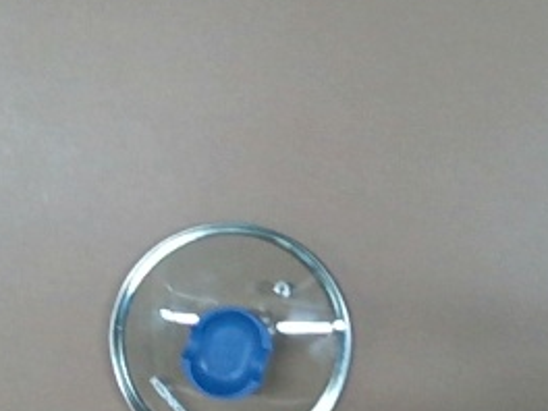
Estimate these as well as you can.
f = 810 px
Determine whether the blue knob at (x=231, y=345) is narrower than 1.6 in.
Nope
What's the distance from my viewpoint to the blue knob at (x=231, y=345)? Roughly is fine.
21 in
